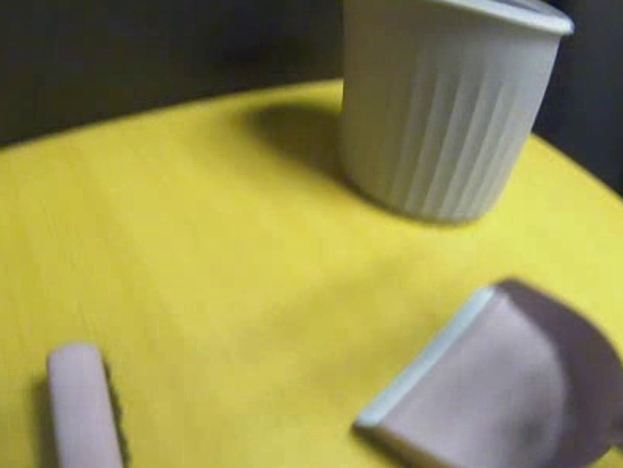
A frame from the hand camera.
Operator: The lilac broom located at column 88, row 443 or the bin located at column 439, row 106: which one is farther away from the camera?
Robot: The more distant is the bin.
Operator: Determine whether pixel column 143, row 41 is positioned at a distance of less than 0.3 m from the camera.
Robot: No
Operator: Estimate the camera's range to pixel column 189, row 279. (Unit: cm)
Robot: Pixel column 189, row 279 sits about 35.3 cm away.
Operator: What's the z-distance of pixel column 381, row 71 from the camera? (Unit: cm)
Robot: 37.6 cm from the camera.
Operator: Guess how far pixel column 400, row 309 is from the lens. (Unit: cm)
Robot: It's roughly 36.9 cm from the lens.
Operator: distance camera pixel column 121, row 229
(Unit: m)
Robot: About 0.383 m.
